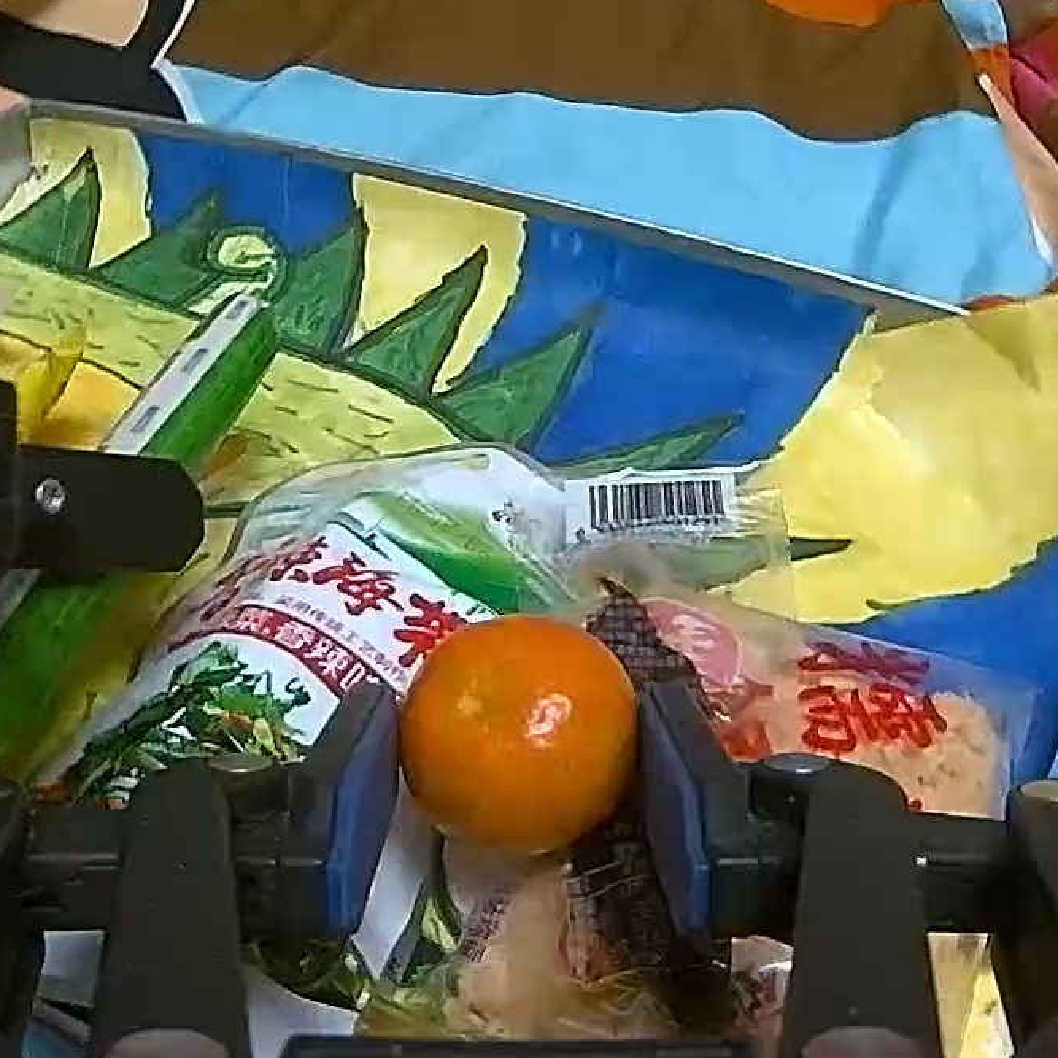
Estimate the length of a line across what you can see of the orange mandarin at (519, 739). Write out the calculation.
Real size ≈ 2.8 cm
Opposite edges: (519, 617), (519, 857)
Size in pixels = 857 - 617 = 240 px
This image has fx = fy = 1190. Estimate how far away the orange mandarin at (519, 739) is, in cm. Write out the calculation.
Distance from the camera = focal length * real size / size in pixels = 1190 * 2.8 / 240 = 13.9 cm
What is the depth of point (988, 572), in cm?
25.7
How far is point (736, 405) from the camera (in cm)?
30.2
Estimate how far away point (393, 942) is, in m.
0.16
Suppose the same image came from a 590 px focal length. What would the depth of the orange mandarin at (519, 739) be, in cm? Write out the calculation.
Distance from the camera = focal length * real size / size in pixels = 590 * 2.8 / 240 = 6.9 cm
